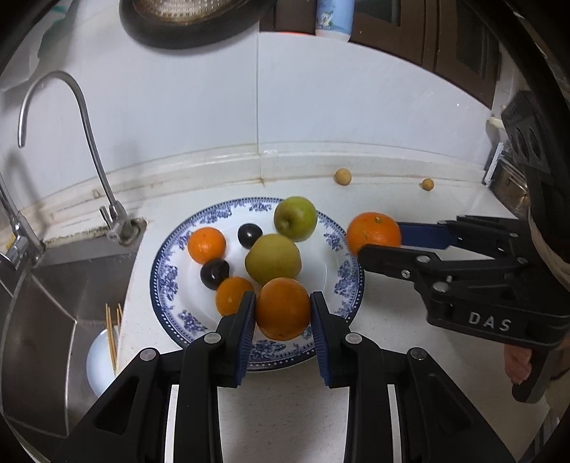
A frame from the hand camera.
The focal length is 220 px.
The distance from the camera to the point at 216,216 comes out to 10.5 in.
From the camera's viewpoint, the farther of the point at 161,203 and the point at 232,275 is the point at 161,203.
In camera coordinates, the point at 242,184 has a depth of 13.6 in.
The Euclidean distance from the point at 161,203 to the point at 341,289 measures 11.5 in.
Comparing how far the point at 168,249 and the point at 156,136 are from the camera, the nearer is the point at 168,249.
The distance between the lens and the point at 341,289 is 7.8 in.
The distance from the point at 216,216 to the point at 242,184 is 4.0 in.
